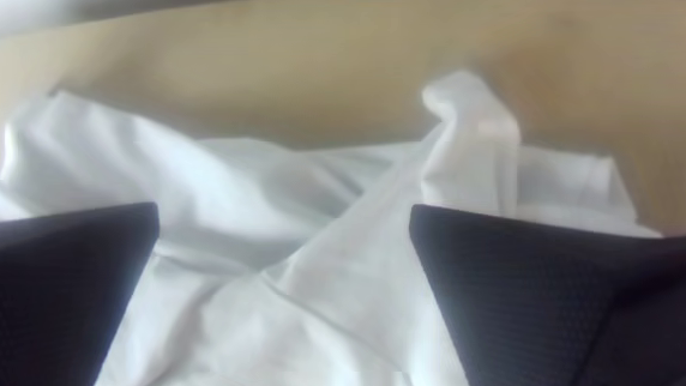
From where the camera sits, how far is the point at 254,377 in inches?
9.80

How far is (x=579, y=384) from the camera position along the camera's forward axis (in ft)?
0.177

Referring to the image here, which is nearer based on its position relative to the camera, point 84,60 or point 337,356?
point 337,356

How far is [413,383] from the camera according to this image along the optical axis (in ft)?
0.702

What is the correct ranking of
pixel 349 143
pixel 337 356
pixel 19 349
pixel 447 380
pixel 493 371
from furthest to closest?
pixel 349 143 > pixel 337 356 > pixel 447 380 > pixel 493 371 > pixel 19 349

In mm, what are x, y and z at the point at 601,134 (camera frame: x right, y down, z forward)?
(192, -32, 259)

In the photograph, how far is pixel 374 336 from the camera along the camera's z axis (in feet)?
0.746

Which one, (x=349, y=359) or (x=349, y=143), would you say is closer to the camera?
(x=349, y=359)

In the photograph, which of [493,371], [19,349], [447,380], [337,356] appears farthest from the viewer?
[337,356]

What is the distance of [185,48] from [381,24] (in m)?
0.187

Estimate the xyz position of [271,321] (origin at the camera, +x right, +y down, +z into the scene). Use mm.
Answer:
(-41, 81, 244)

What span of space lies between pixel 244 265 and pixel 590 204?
8.63 inches

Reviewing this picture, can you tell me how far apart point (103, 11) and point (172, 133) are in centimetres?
60.8

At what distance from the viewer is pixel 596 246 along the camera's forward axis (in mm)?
59

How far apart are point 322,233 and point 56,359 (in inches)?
7.29

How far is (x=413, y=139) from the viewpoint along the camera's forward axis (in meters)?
0.286

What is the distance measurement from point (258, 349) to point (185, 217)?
10.8 cm

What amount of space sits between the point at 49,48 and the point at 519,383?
567mm

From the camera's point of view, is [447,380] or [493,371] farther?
[447,380]

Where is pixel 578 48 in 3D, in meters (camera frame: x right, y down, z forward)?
(0.196, -0.104, 0.280)

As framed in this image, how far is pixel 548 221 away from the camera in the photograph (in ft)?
0.707

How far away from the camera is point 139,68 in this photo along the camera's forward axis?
14.04 inches

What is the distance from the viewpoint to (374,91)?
303mm
